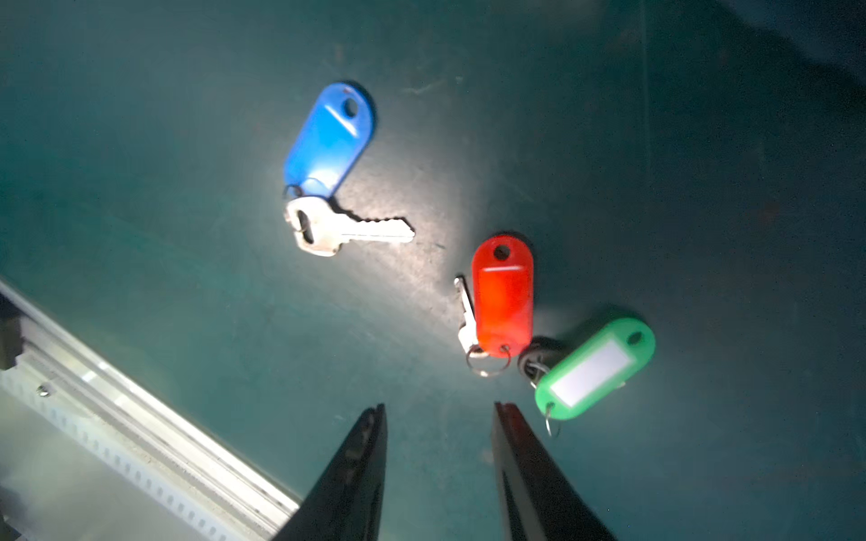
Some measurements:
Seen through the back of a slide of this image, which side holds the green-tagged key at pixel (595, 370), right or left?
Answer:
left
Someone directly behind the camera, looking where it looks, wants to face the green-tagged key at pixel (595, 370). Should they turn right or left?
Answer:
right
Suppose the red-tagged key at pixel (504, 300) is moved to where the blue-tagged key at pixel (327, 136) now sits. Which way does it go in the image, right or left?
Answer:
left
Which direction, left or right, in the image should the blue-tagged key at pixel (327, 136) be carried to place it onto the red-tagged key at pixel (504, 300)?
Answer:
right
